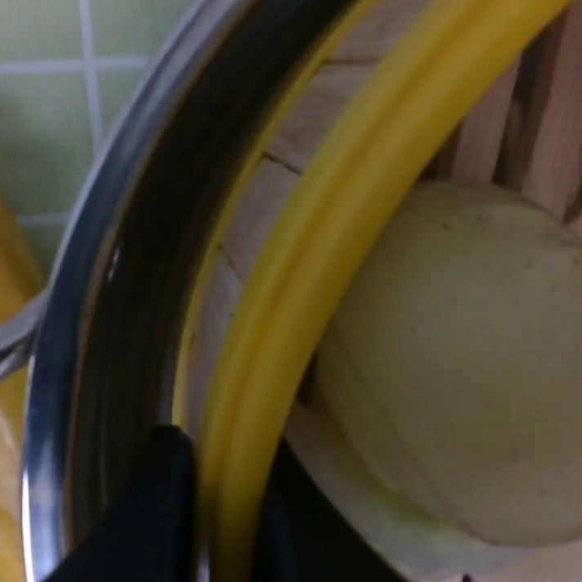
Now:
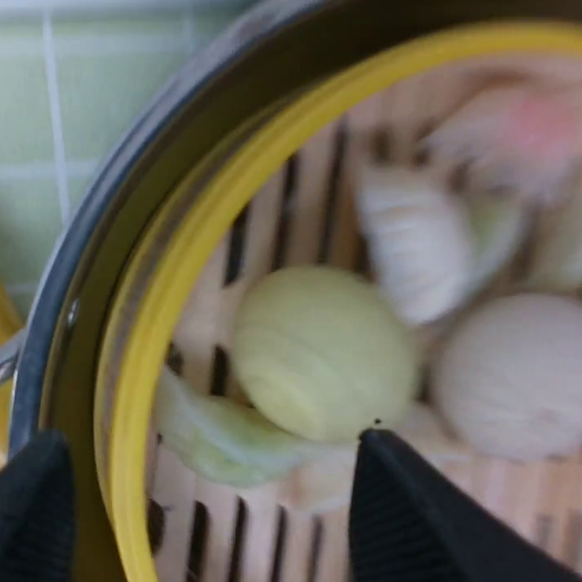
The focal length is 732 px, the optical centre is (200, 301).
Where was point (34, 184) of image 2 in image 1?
[54, 88]
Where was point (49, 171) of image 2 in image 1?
[74, 71]
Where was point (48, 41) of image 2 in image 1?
out of view
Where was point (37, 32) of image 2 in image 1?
out of view
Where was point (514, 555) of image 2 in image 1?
on the gripper
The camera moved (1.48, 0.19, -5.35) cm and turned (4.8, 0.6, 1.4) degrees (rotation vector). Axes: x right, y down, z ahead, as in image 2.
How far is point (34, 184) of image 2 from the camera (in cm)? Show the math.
In image 1: (54, 88)
Lens distortion: small
Without the rotation = (54, 88) rotated by (-4.8, -0.6, -1.4) degrees = (45, 156)
Parallax in y = 156 − 184 = -28 px
Pixels from centre = 156 − 301 = -145 px
Depth = (focal length × move down − pixels from centre × move ahead) / parallax = (732 × 0.19 − (-145) × (-5.35)) / (-28) = (139.08 − 775.75) / (-28) = -636.67 / (-28) = 22.7 cm
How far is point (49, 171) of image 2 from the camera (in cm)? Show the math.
In image 1: (74, 71)
Lens distortion: small
Without the rotation = (74, 71) rotated by (-4.8, -0.6, -1.4) degrees = (64, 140)
Parallax in y = 140 − 171 = -31 px
Pixels from centre = 140 − 301 = -161 px
Depth = (focal length × move down − pixels from centre × move ahead) / parallax = (732 × 0.19 − (-161) × (-5.35)) / (-31) = (139.08 − 861.35) / (-31) = -722.27 / (-31) = 23.3 cm
